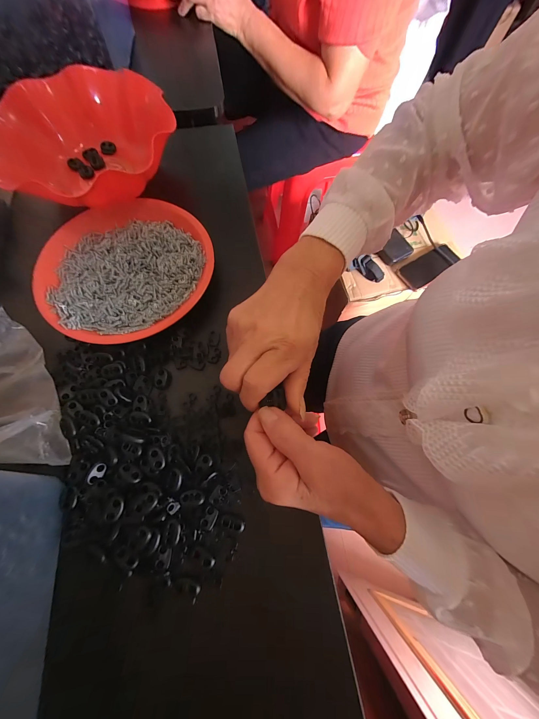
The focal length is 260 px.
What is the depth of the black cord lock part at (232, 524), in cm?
22.6
